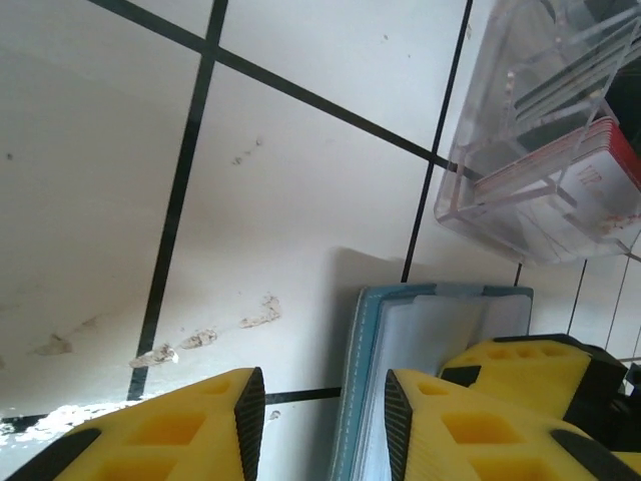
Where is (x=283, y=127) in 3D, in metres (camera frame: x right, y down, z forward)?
(-0.011, -0.035, 0.122)

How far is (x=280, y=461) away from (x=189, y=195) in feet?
0.33

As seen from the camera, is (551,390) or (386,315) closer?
(386,315)

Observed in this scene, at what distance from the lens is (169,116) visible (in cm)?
10.1

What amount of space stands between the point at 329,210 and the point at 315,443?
9.0 centimetres

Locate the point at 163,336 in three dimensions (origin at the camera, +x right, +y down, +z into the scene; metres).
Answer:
(-0.043, 0.026, 0.110)

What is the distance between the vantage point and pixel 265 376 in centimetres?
13.3

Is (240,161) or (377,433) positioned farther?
(377,433)

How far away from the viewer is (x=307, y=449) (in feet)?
0.49

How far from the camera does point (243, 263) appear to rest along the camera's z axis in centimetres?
12.1

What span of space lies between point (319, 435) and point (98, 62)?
14.2 cm

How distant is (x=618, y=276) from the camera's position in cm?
34.2

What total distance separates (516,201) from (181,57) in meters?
0.13

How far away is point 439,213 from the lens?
17.3 cm

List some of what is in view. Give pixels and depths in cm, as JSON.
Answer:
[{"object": "credit cards", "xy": [586, 165], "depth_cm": 14.9}]

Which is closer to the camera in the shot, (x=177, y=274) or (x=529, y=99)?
(x=177, y=274)

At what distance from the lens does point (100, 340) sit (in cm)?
10.0

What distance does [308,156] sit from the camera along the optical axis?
0.13 m
